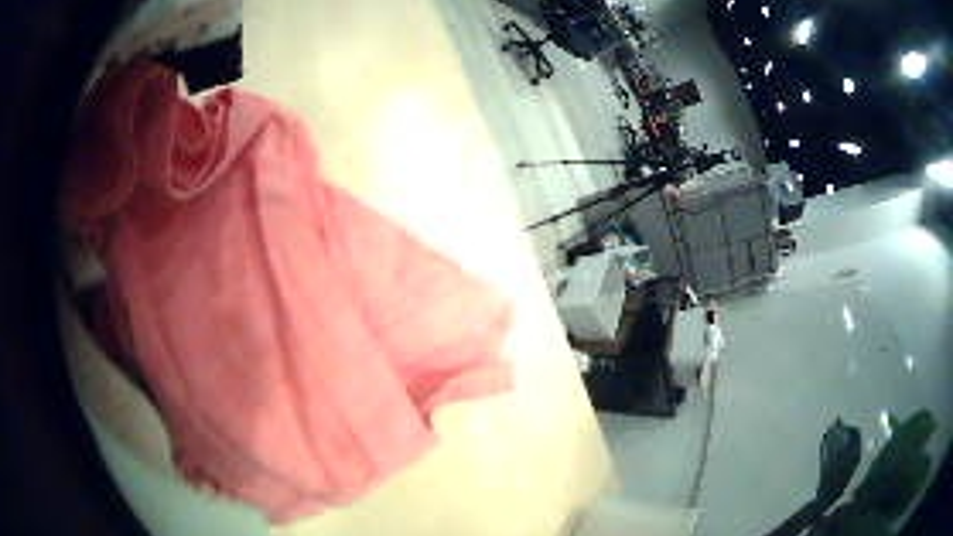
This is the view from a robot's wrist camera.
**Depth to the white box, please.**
Roughly 46.7in.

